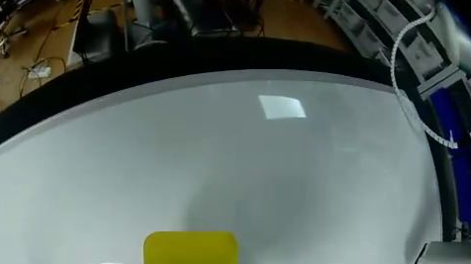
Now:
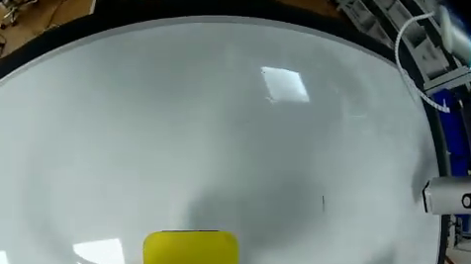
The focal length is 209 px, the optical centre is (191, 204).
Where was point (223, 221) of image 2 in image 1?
out of view
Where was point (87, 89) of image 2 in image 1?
[26, 207]
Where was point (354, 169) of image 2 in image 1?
out of view
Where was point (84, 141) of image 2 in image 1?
[33, 263]
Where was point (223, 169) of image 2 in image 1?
out of view
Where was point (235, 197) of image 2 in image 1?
out of view
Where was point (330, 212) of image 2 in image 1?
out of view
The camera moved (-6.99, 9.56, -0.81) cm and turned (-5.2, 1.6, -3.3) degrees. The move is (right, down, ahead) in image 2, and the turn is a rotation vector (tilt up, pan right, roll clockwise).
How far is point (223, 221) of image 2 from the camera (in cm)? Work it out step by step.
Same point in image 1: out of view, so can't triangulate
Estimated depth ≈ 17.9 cm
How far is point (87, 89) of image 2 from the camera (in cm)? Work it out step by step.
Same point in image 1: (26, 207)
Lens distortion: too large to triangulate
Estimated depth ≈ 17.1 cm
